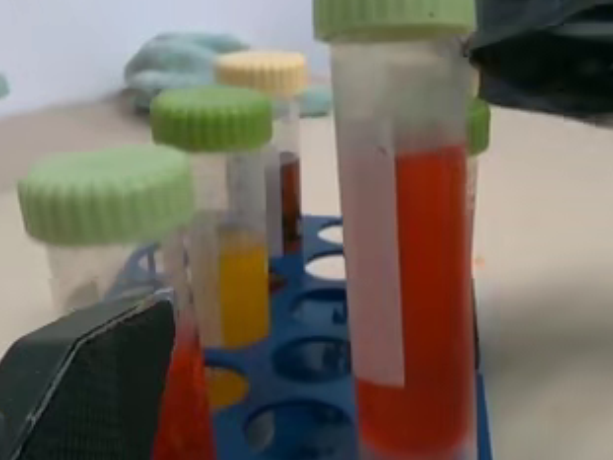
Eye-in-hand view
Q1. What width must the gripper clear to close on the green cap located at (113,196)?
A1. 1.3 in

